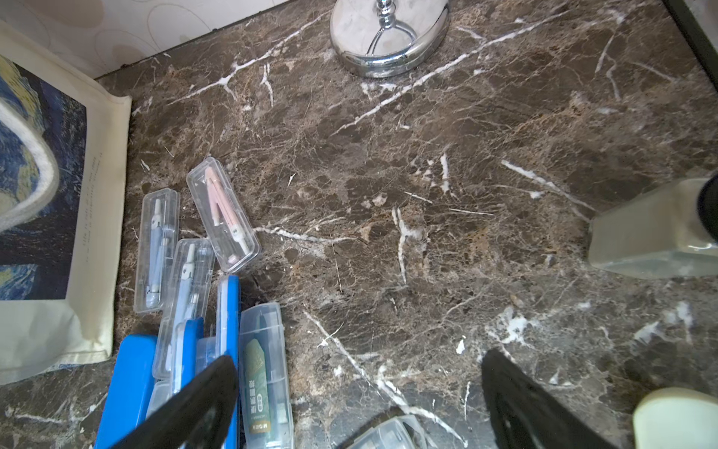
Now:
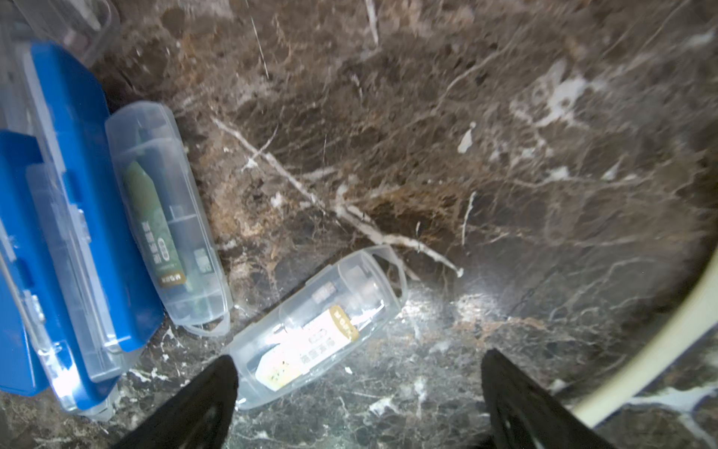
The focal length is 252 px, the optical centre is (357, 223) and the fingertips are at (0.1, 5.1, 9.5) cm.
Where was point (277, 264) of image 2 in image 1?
[333, 421]
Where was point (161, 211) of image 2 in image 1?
[264, 374]
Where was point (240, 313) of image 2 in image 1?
out of view
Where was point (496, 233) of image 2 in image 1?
[487, 414]
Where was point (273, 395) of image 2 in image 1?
out of view
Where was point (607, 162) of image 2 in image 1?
[550, 371]
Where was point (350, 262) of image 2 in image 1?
[387, 427]
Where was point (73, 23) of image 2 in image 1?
[235, 251]
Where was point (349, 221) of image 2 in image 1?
[386, 392]
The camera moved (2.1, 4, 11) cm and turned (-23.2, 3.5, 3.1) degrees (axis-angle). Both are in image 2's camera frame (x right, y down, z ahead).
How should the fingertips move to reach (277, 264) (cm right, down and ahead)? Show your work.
In image 1: (333, 421)
Lens distortion: small
Corrected for the turn = (333, 421) rotated by (23.2, -3.5, -3.1) degrees = (330, 292)
Parallax in x = 330 - 277 = 53 px
Pixels from centre = 330 - 357 = -27 px
Depth = (focal length · move right - pixels from centre · move ahead) / parallax = (252 · 2.1 - (-27) · 11) / 53 = (529.2 - (-297)) / 53 = 826.2 / 53 = 15.6 cm
Right of the camera = (x - centre x) · depth / focal length = (277 - 357) · 15.6 / 252 = -5.0 cm
Down from the camera = (y - centre y) · depth / focal length = (264 - 223) · 15.6 / 252 = 2.5 cm
Offset = (right, down, depth) - fingertips = (-5.0, 2.5, 15.6) - (0.1, 5.1, 9.5) = (-5.1, -2.6, 6.1) cm
Would closing now pinch that exact spot? no
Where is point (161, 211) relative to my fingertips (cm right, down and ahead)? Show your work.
In image 1: (264, 374)
Lens distortion: small
Corrected for the turn = (264, 374) rotated by (23.2, -3.5, -3.1) degrees = (265, 263)
Parallax in x = 265 - 161 = 104 px
Pixels from centre = 265 - 357 = -92 px
Depth = (focal length · move right - pixels from centre · move ahead) / parallax = (252 · 2.1 - (-92) · 11) / 104 = (529.2 - (-1012)) / 104 = 1541.2 / 104 = 14.8 cm
Right of the camera = (x - centre x) · depth / focal length = (161 - 357) · 14.8 / 252 = -11.5 cm
Down from the camera = (y - centre y) · depth / focal length = (211 - 223) · 14.8 / 252 = -0.7 cm
Offset = (right, down, depth) - fingertips = (-11.5, -0.7, 14.8) - (0.1, 5.1, 9.5) = (-11.6, -5.8, 5.3) cm
Would closing now pinch that exact spot? no
